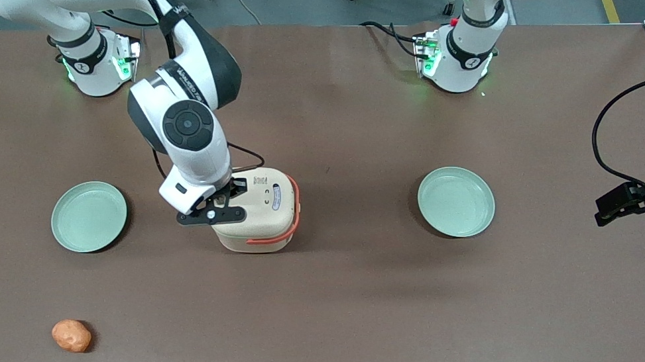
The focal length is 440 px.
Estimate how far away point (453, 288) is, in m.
1.081
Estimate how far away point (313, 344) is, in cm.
103.3
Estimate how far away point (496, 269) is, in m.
1.091
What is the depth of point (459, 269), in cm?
109.0
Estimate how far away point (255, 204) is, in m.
0.954
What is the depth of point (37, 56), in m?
1.352
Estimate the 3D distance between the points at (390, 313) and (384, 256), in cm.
14.2
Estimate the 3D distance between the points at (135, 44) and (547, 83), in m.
1.245
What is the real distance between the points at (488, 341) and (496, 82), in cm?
75.0
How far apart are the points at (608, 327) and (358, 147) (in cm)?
74.4
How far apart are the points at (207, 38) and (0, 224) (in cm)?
86.4
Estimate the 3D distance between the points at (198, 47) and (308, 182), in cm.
60.3
